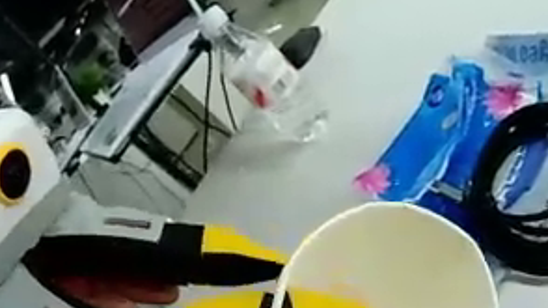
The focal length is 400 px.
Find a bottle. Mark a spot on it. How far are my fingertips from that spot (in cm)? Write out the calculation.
Where the fingertips would meet: pixel (298, 263), depth ≈ 12.8 cm
Bottle: pixel (260, 71), depth ≈ 39.3 cm
Forward = object depth - fingertip depth = 39.3 - 12.8 = 26.5 cm
Right of the fingertips ≈ -1.7 cm
Down from the fingertips ≈ -8.6 cm
Straight-line distance = √(forward² + right² + down²) = √(26.5² + (-1.7)² + (-8.6)²) = 27.9 cm
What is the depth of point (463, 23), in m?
0.381
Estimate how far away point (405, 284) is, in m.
0.107
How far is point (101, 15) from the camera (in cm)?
420.5
